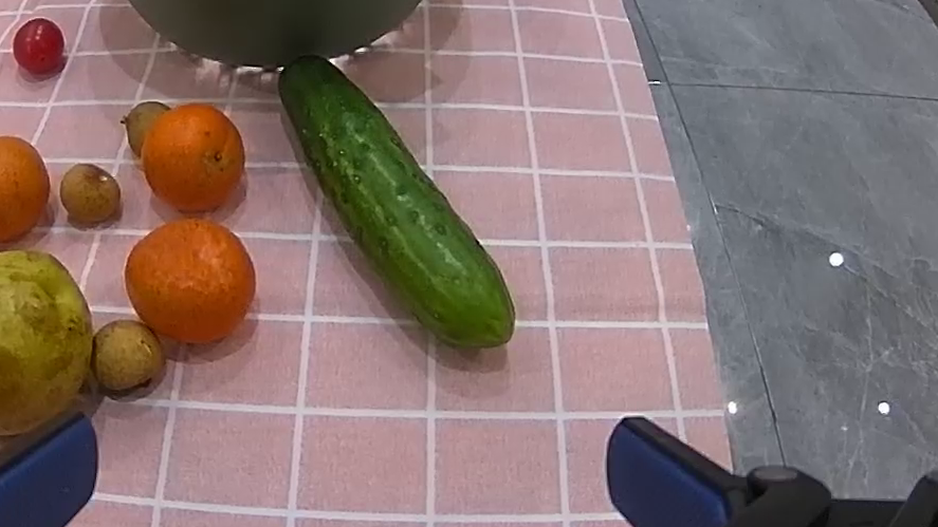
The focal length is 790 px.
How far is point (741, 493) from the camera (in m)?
0.09
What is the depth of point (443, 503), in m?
0.26
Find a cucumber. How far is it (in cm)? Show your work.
Pixel: (396, 200)
Edge pixels: (352, 237), (430, 178)
Span in pixels = √((430 - 352)² + (237 - 178)²) = 98 px
Real span ≈ 3.7 cm
Distance = focal length × real span / span in pixels = 790 × 3.7 / 98 = 29.8 cm
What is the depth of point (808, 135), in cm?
90.3
